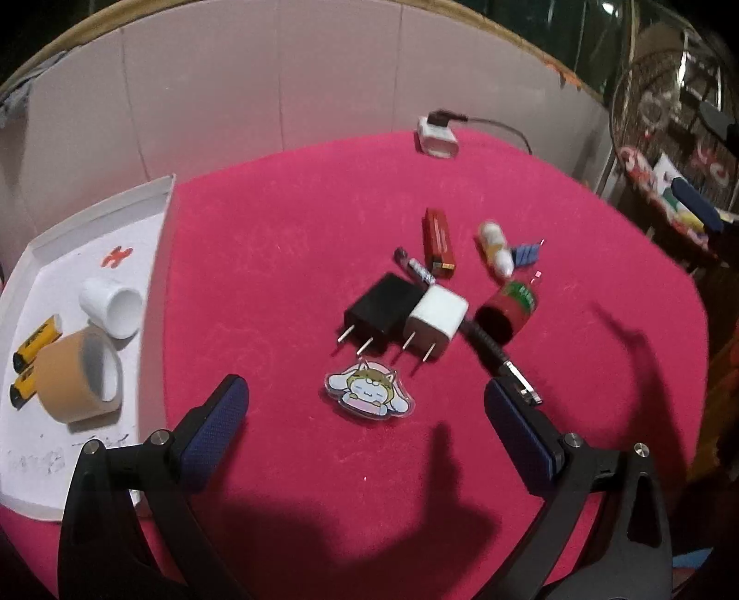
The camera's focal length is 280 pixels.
which one closer to camera, the black plug adapter near (381, 313) or the white power strip near (437, 139)? Answer: The black plug adapter
How far back from the lens is the white tray near (160, 259) (inches)? No need to be exact. Answer: Approx. 6 inches
what is distance of the small white bottle near (495, 249) to the camera
Answer in inches. No need to be exact. Answer: Approx. 8 inches
What's the depth of the red-green can near (508, 308) in this frame (inches)? No need to be exact. Answer: Approx. 6 inches
The white plug adapter near (437, 319) — depth (inches)? No need to be exact. Answer: Approx. 6 inches
What is the direct line distance between the white tray near (160, 259) and the black plug adapter near (381, 313) (inches)? No need to be exact. Answer: Approx. 6 inches
Which of the spot at pixel (393, 485) and the round red table near (287, 222) is at the greater distance from the camera? Answer: The round red table near (287, 222)
